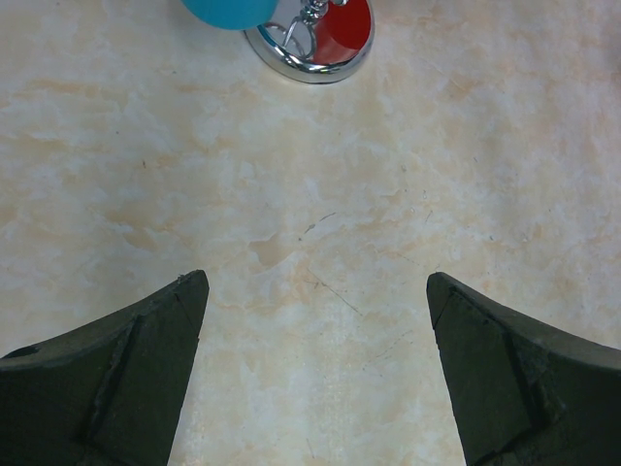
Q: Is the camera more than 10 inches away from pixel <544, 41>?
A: yep
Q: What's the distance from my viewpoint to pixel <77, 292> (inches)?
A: 11.9 inches
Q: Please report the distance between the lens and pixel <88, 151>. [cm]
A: 31.5 centimetres
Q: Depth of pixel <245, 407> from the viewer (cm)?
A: 33.5 centimetres
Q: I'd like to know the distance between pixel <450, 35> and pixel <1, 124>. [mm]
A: 480 millimetres
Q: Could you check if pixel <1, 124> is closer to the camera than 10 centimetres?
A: nope
